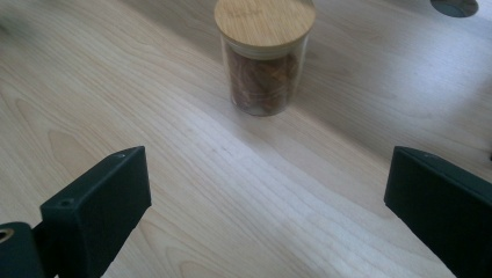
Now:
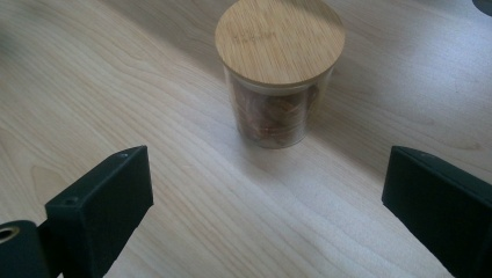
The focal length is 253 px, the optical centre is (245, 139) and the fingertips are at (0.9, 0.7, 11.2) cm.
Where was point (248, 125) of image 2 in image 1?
[240, 92]
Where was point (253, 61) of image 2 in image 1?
[244, 30]
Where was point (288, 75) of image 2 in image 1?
[270, 40]
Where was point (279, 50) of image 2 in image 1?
[264, 22]
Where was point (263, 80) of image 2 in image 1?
[252, 43]
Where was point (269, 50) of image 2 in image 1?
[256, 22]
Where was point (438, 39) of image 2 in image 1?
[400, 32]
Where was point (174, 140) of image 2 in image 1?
[176, 110]
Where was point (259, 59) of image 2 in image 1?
[248, 29]
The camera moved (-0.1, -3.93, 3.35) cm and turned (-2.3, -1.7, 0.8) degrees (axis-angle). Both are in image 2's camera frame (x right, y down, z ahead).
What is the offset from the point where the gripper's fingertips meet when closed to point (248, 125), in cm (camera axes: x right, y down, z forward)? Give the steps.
Same point in image 1: (240, 92)
Lens distortion: small
With the camera's turn undone = (240, 92) rotated by (2.3, 1.7, -0.8) degrees = (247, 81)
Parallax in y = 81 − 125 = -44 px
Pixels from centre = 81 − 139 = -58 px
Depth = (focal length × move down − pixels from centre × move ahead) ÷ parallax = (253 × (-3.93) − (-58) × 3.35) ÷ (-44) = (-994.29 − (-194.3)) ÷ (-44) = -799.99 ÷ (-44) = 18.2 cm
Right of the camera = (x − centre x) × depth ÷ focal length = (248 − 245) × 18.2 ÷ 253 = 0.2 cm
Down from the camera = (y − centre y) × depth ÷ focal length = (125 − 139) × 18.2 ÷ 253 = -1.0 cm
Offset = (right, down, depth) − fingertips = (0.2, -1.0, 18.2) − (0.9, 0.7, 11.2) = (-0.7, -1.7, 7.0) cm
Is that point where the fingertips would close? no
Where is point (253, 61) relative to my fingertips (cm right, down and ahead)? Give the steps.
Same point in image 1: (244, 30)
Lens distortion: small
With the camera's turn undone = (244, 30) rotated by (2.3, 1.7, -0.8) degrees = (250, 18)
Parallax in y = 18 − 61 = -43 px
Pixels from centre = 18 − 139 = -121 px
Depth = (focal length × move down − pixels from centre × move ahead) ÷ parallax = (253 × (-3.93) − (-121) × 3.35) ÷ (-43) = (-994.29 − (-405.35)) ÷ (-43) = -588.94 ÷ (-43) = 13.7 cm
Right of the camera = (x − centre x) × depth ÷ focal length = (253 − 245) × 13.7 ÷ 253 = 0.4 cm
Down from the camera = (y − centre y) × depth ÷ focal length = (61 − 139) × 13.7 ÷ 253 = -4.2 cm
Offset = (right, down, depth) − fingertips = (0.4, -4.2, 13.7) − (0.9, 0.7, 11.2) = (-0.5, -4.9, 2.5) cm
Is that point where the fingertips would close? no
